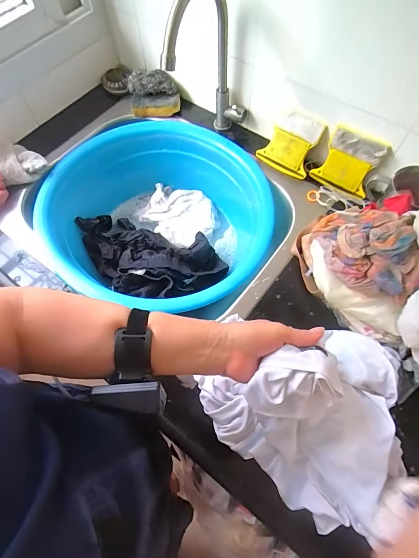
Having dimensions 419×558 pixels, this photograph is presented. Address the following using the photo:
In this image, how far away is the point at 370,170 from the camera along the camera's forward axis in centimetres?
56.2

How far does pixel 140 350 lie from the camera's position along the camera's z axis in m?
0.31

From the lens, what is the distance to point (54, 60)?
0.67 meters

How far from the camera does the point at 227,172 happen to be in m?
0.72

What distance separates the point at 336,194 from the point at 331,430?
1.386 feet

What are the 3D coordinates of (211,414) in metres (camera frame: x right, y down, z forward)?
(0.003, 0.190, 0.440)

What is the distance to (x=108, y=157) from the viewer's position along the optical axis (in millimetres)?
740

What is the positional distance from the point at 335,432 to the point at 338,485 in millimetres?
62

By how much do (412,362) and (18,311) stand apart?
49.4 cm

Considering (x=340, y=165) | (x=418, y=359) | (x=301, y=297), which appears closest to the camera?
(x=418, y=359)

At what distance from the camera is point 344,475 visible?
1.262ft

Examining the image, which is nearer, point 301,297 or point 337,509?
point 337,509

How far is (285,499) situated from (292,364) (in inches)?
7.99

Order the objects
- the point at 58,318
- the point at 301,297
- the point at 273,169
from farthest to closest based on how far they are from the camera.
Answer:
1. the point at 273,169
2. the point at 301,297
3. the point at 58,318

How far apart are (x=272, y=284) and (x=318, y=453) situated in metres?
0.26

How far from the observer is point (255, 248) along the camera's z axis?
1.933 ft

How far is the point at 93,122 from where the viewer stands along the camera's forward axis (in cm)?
72.4

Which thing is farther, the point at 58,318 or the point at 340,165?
the point at 340,165

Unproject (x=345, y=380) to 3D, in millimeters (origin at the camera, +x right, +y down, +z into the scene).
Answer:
(183, 138, 423)

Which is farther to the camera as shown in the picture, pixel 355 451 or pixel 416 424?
pixel 416 424

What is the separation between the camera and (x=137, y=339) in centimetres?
31.4

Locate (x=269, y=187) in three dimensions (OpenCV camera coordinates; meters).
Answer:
(0.125, -0.189, 0.650)

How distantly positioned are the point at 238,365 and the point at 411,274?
0.27 m
